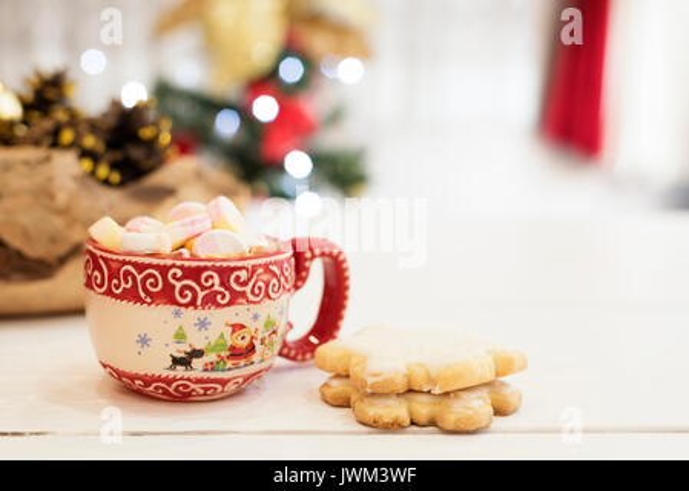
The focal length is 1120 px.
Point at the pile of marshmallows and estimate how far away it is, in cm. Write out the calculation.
Position in the image: (183, 232)
Edge pixels: (89, 233), (263, 237)
Span in the image = √((263 - 89)² + (237 - 233)²) = 174 px
Physical span ≈ 8.5 cm
Distance = focal length × physical span / span in the image = 1120 × 8.5 / 174 = 54.7 cm
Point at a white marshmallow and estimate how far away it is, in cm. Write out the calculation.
Position in the image: (218, 244)
Edge pixels: (194, 244), (246, 244)
Span in the image = 246 - 194 = 52 px
Physical span ≈ 2.5 cm
Distance = focal length × physical span / span in the image = 1120 × 2.5 / 52 = 53.8 cm
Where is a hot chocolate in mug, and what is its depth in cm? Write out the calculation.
Position in the image: (204, 315)
Edge pixels: (91, 330), (346, 296)
Span in the image = √((346 - 91)² + (330 - 296)²) = 257 px
Physical span ≈ 12.4 cm
Distance = focal length × physical span / span in the image = 1120 × 12.4 / 257 = 54.0 cm
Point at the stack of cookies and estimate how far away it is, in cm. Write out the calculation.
Position in the image: (419, 378)
Edge pixels: (316, 365), (520, 393)
Span in the image = √((520 - 316)² + (393 - 365)²) = 206 px
Physical span ≈ 9.8 cm
Distance = focal length × physical span / span in the image = 1120 × 9.8 / 206 = 53.3 cm
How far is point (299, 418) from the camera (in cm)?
54.2
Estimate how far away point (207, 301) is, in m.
0.536
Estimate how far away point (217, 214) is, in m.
0.560
